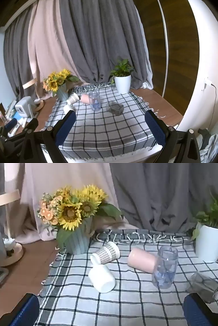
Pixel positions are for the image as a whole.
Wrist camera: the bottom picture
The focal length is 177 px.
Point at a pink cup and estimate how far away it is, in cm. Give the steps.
Location: (142, 259)
Opposite edges: (138, 270), (145, 250)
Span in pixels = sqrt((145 - 138)**2 + (270 - 250)**2) = 21 px
True span ~ 6.9 cm
Depth = focal length * true span / span in pixels = 177 * 6.9 / 21 = 58.2 cm
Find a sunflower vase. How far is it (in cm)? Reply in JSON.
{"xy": [76, 222], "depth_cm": 56.7}
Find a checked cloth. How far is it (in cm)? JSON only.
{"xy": [113, 324], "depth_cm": 39.9}
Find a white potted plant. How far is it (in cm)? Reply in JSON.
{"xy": [212, 233], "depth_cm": 58.6}
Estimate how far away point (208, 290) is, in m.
0.433
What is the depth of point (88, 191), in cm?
65.3
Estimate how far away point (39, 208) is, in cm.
56.6
